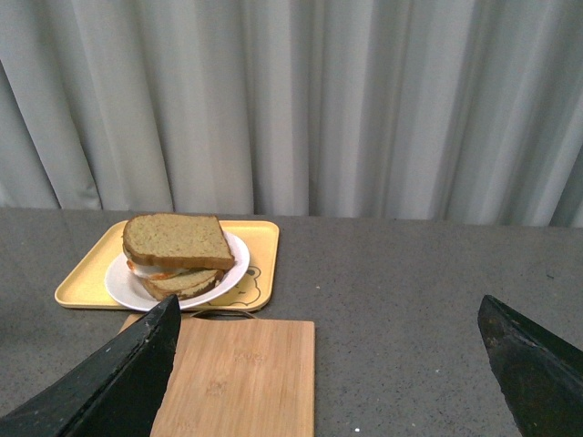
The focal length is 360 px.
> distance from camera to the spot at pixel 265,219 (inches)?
approx. 28.2 in
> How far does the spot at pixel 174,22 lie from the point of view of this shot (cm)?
approx. 55.4 cm
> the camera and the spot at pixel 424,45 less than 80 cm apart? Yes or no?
yes
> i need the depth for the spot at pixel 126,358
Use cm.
approx. 7.4 cm
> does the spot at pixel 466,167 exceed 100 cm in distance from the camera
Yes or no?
no
